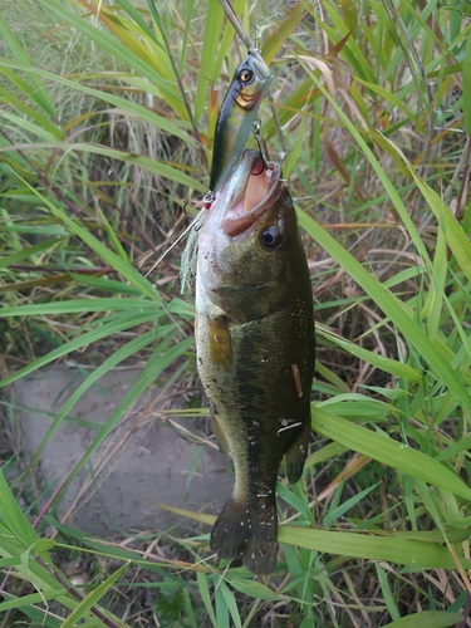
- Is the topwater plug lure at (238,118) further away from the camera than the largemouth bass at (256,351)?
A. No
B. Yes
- A.
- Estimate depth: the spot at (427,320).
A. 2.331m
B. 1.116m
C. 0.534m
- C.
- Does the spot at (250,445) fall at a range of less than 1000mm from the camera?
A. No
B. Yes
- B.
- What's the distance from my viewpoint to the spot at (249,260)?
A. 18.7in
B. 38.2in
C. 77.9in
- A.
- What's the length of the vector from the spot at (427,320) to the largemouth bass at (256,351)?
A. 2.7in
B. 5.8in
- B.
